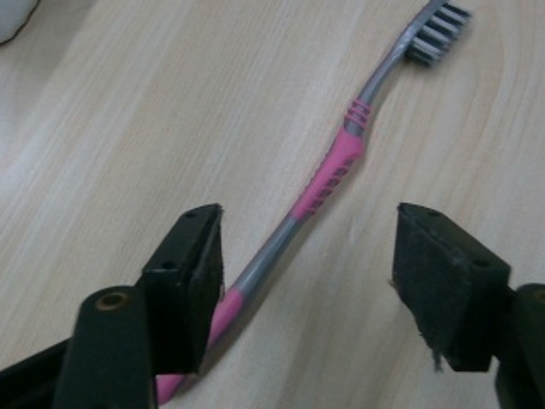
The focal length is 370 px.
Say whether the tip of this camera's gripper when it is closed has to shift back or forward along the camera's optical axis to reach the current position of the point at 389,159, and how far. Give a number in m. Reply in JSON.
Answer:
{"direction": "forward", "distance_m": 0.025}

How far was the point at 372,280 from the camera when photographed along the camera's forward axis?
0.128 metres

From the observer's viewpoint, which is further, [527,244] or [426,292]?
[527,244]

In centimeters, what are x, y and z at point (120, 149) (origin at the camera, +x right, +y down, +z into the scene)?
(-6.8, -2.5, 16.7)

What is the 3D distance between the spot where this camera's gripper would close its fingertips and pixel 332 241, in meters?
0.024

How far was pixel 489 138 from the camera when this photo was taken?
0.131 meters

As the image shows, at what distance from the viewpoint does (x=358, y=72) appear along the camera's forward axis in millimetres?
150

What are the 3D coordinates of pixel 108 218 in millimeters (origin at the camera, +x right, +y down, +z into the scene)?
(-70, 6, 158)

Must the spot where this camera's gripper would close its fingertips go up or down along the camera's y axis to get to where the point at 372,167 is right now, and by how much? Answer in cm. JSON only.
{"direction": "up", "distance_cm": 2.1}

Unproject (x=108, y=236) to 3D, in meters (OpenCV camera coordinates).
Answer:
(-0.069, 0.013, 0.156)

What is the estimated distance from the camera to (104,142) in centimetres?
16.9

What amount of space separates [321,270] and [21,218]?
0.450 feet

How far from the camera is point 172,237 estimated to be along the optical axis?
8.2cm

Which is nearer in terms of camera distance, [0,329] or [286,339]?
[286,339]

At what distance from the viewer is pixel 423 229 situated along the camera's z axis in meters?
0.084

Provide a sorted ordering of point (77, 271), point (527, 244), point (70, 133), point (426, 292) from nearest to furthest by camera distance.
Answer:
point (426, 292)
point (527, 244)
point (77, 271)
point (70, 133)

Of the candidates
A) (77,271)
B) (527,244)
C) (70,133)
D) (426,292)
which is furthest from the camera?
(70,133)

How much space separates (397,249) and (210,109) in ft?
0.336

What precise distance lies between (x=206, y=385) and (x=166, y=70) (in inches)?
5.34

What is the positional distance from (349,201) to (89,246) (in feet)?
0.358

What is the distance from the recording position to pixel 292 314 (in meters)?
0.131

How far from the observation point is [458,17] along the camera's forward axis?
0.140 meters

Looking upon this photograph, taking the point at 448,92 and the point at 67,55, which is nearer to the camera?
the point at 448,92

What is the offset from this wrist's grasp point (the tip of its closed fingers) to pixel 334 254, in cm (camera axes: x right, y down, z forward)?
(1.0, 1.1, 2.0)

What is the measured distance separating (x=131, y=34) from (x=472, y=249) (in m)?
0.181

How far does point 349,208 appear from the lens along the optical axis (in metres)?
0.136

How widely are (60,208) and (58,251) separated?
19 millimetres
